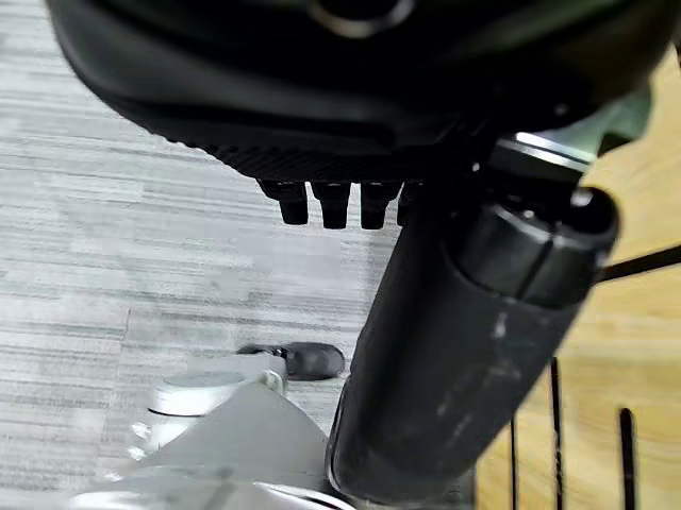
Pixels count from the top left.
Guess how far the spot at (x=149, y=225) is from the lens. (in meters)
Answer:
0.610 meters
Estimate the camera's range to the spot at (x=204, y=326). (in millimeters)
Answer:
583 millimeters
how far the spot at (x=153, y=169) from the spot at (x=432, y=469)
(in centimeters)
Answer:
74.5 centimeters
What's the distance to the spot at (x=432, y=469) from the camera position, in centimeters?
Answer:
6.3 centimeters
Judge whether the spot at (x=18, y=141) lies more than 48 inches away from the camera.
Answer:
no
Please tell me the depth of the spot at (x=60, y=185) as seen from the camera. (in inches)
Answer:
23.8 inches
